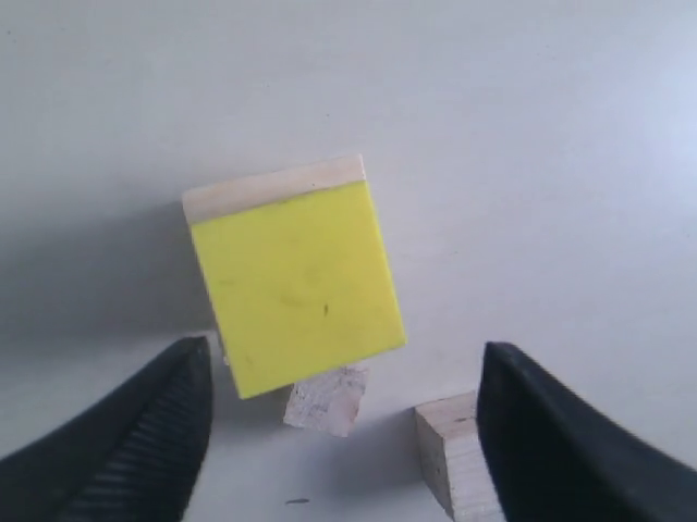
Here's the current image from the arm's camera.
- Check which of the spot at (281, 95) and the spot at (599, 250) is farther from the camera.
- The spot at (599, 250).
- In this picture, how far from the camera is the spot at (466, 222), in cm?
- Approximately 33.4 cm.
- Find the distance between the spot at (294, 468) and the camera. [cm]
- Approximately 32.2 cm.
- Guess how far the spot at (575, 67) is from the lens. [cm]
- Approximately 34.1 cm.
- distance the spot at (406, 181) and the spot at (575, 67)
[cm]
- Approximately 13.1 cm.
